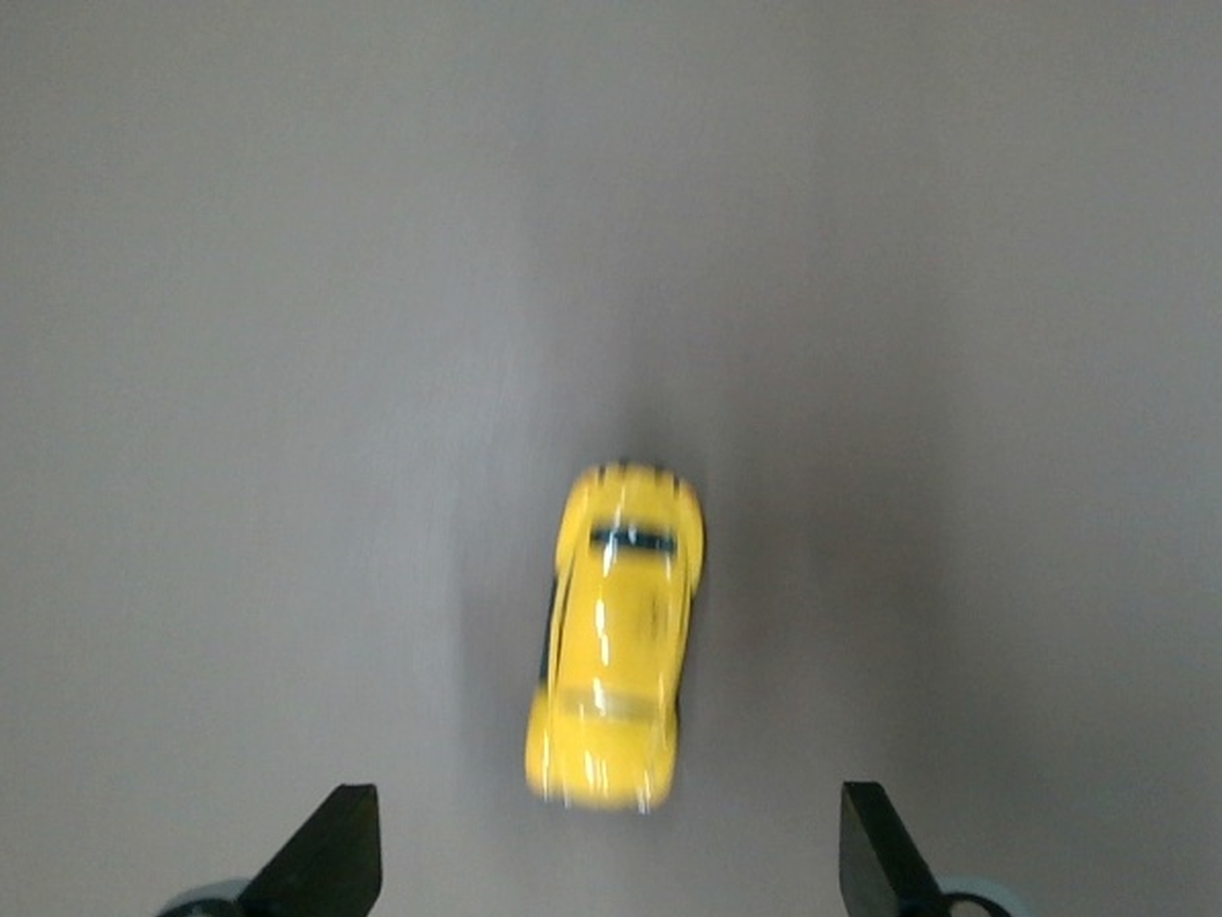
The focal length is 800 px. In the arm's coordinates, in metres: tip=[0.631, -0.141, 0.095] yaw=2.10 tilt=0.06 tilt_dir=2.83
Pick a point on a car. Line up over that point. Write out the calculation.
Car: pixel (629, 547)
Where the gripper would land: (616, 711)
Gap right in the picture: about 0.005 m
Gap up in the picture: about 0.046 m
Picture right, in the arm's axes = (cos(yaw), sin(yaw)) = (cos(2.10), sin(2.10)) = (-0.505, 0.863)
Picture up, in the arm's axes = (-sin(yaw), cos(yaw)) = (-0.863, -0.505)
Move = gap right * picture right + gap up * picture up = 0.005 * (-0.505, 0.863) + 0.046 * (-0.863, -0.505) = (-0.042, -0.019) m
Goal = tip + move = (0.631, -0.141) + (-0.042, -0.019) = (0.589, -0.160) m
Distance to move = sqrt((-0.042)^2 + (-0.019)^2) = 0.046 m
Lined up before the move (within 0.02 m)? 0.046 >= 0.02, so no
